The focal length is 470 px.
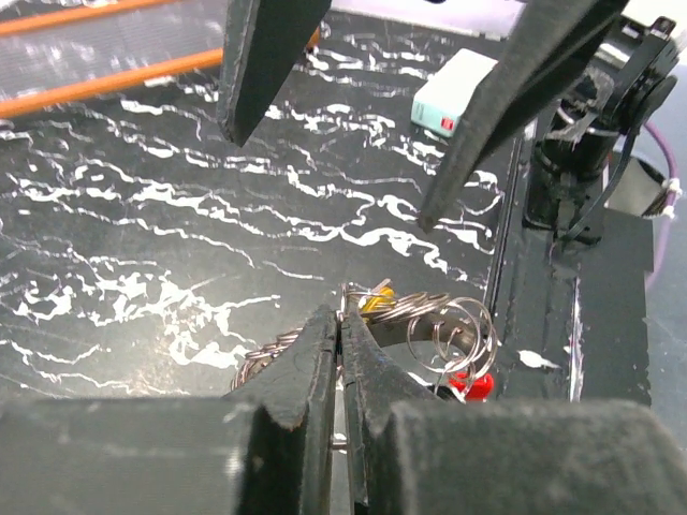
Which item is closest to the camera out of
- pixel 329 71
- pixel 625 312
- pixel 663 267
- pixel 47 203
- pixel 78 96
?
pixel 625 312

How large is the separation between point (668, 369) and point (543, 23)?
0.342m

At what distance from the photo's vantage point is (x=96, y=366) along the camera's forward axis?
0.334 meters

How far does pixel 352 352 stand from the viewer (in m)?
0.101

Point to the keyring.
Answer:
(439, 323)

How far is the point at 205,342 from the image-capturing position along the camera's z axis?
0.346 meters

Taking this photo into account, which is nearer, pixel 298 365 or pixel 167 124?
pixel 298 365

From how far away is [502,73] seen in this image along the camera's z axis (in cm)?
10.6

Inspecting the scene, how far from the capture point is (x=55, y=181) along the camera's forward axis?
1.449ft

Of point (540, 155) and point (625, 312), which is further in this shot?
point (540, 155)

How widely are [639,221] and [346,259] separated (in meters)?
0.278

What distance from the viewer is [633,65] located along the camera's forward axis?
340 millimetres

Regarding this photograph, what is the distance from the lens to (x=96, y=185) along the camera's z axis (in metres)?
0.440

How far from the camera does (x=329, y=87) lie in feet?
1.777

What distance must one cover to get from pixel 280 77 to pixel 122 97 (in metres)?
0.459

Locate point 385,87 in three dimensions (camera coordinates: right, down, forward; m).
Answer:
(0.050, -0.199, 0.545)

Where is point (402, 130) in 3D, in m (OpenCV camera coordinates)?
(0.063, -0.136, 0.499)

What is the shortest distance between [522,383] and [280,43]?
0.966 ft
